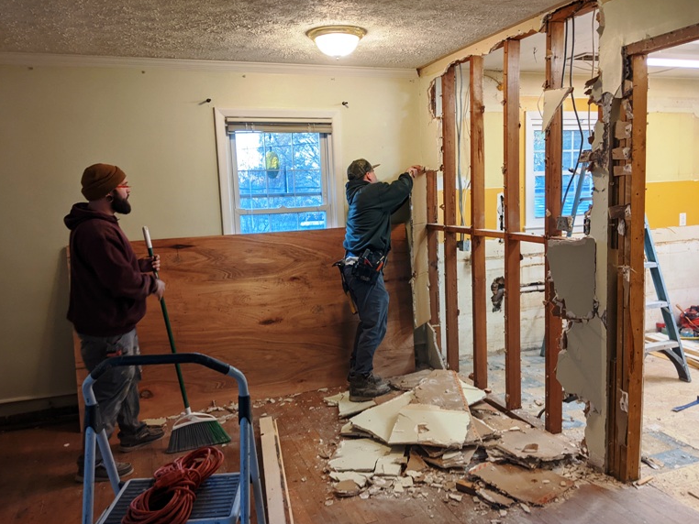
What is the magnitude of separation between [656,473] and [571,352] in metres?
0.77

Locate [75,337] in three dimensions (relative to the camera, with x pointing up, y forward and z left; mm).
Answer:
(-485, 3472, 1755)

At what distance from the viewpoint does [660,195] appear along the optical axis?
5.41 meters

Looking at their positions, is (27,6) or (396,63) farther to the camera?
(396,63)

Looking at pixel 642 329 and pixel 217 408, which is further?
pixel 217 408

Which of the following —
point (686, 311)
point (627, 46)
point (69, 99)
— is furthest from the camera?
point (686, 311)

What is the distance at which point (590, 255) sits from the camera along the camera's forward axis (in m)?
2.52

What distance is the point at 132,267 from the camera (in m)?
2.72

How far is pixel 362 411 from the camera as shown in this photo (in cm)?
334

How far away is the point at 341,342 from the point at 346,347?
6 cm

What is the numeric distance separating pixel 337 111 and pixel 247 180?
0.84 metres

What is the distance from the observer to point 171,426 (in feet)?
11.1

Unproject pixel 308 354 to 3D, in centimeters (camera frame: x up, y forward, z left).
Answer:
(-67, 390, 29)

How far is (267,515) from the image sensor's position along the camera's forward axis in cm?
236

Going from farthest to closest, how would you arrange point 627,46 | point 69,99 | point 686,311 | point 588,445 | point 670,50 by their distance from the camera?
point 686,311 → point 670,50 → point 69,99 → point 588,445 → point 627,46

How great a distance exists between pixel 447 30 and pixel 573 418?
8.58 ft

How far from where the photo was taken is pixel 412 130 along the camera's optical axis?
165 inches

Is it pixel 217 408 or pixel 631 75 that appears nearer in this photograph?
pixel 631 75

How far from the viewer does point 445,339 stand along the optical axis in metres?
4.22

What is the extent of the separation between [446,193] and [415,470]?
1.98m

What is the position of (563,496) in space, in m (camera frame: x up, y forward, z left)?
(-1.07, 2.45, -0.98)

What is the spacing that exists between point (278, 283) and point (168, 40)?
1689 mm

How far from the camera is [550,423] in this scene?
119 inches
